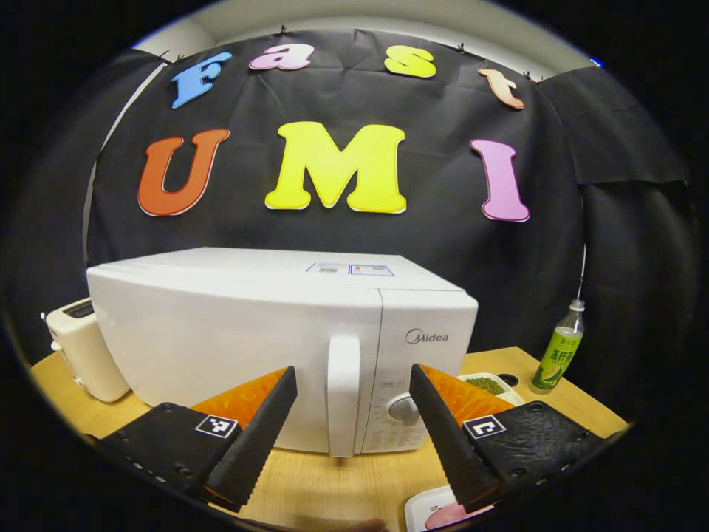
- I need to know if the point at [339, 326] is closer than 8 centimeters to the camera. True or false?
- False.
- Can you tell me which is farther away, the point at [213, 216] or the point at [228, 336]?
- My answer is the point at [213, 216].
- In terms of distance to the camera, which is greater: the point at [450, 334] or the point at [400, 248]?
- The point at [400, 248] is more distant.
